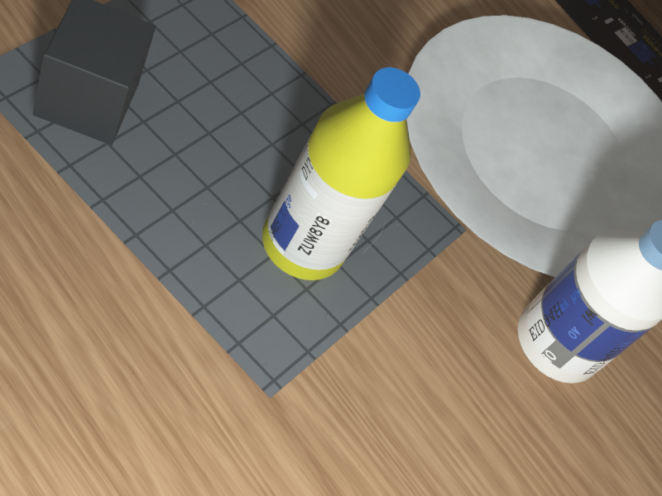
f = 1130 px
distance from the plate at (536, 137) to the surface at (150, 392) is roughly 0.398 m
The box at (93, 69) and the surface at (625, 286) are 0.370 m apart.
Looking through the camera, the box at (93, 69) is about 0.731 m away.
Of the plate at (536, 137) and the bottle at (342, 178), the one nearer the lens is the bottle.
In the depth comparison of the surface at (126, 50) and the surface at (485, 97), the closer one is the surface at (126, 50).
